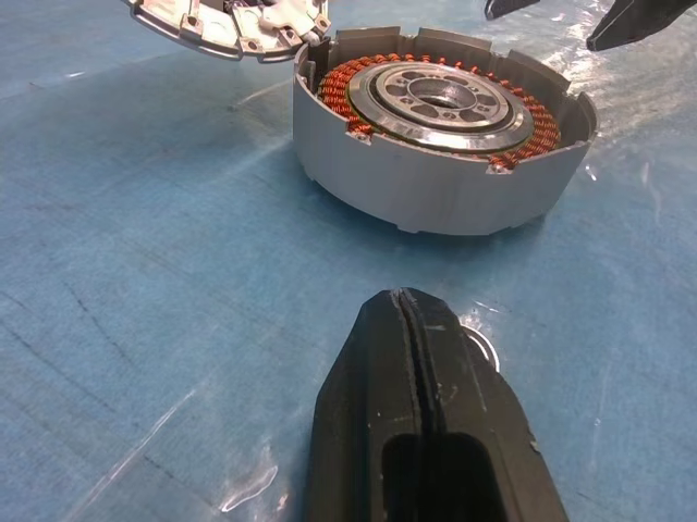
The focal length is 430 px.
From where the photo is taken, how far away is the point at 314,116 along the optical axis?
11.7 centimetres

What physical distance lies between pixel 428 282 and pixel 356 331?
4.3 cm

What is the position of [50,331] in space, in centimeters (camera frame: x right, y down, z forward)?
(-6.9, 1.6, 9.8)

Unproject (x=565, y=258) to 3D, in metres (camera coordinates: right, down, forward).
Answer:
(0.069, -0.002, 0.136)

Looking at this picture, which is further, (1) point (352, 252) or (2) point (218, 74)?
(2) point (218, 74)

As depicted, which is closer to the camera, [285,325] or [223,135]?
[285,325]

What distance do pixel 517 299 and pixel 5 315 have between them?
130 mm

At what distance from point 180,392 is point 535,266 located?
4.14 inches

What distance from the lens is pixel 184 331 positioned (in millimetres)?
102

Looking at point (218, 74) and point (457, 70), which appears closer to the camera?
point (457, 70)

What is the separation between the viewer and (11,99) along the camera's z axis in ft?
0.525

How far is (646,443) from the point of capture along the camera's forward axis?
3.79 inches

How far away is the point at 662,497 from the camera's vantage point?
88 millimetres

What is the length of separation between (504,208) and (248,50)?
0.088 metres

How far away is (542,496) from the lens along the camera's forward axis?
5.3cm

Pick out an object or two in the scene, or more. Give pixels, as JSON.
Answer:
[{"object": "small O-ring", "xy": [479, 345]}]

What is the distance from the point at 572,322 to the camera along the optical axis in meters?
0.118

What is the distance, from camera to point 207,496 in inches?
3.10
